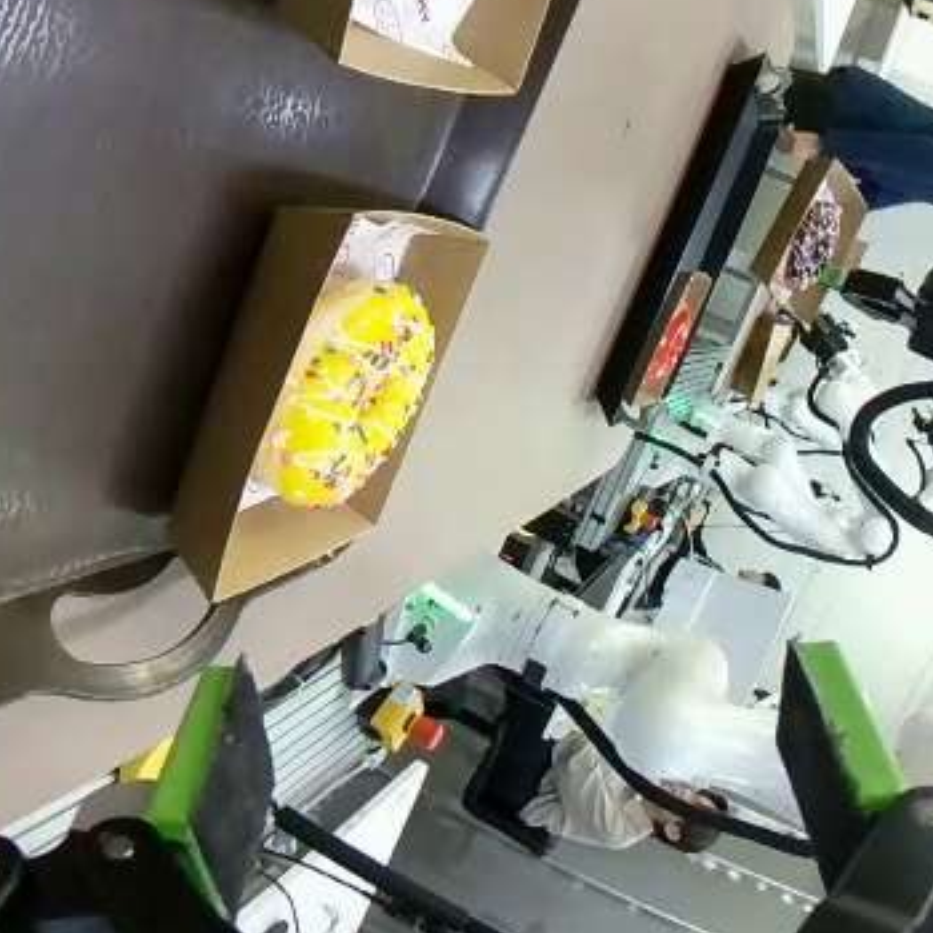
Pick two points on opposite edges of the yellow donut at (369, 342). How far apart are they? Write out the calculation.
Real size ≈ 9.5 cm
Opposite edges: (307, 509), (395, 283)
Size in pixels = √((395 - 307)² + (509 - 283)²) = 243 px
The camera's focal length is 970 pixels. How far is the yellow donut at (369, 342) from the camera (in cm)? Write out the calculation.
Distance = focal length × real size / size in pixels = 970 × 9.5 / 243 = 37.9 cm
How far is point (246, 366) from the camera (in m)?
0.311
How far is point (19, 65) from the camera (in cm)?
19.5
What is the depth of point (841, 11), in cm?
157.2
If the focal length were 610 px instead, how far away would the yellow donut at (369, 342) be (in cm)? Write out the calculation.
Distance = focal length × real size / size in pixels = 610 × 9.5 / 243 = 23.8 cm
